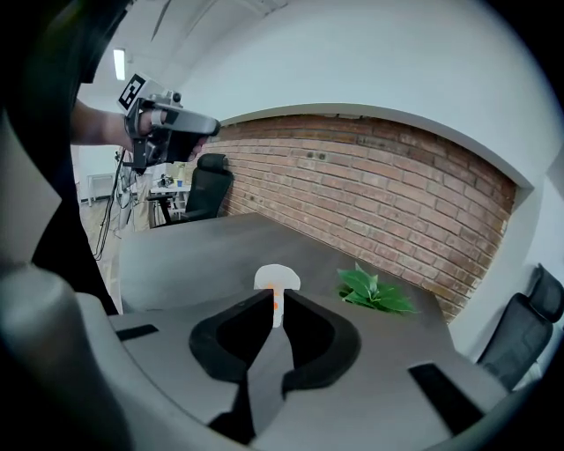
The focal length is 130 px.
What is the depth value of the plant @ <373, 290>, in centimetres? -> 23.0
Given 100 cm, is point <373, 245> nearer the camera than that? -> Yes.
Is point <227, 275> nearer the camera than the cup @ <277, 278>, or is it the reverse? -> cup @ <277, 278>
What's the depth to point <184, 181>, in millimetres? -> 1592
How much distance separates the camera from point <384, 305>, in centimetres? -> 19.4
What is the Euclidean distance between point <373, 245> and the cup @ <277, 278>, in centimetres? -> 52.5
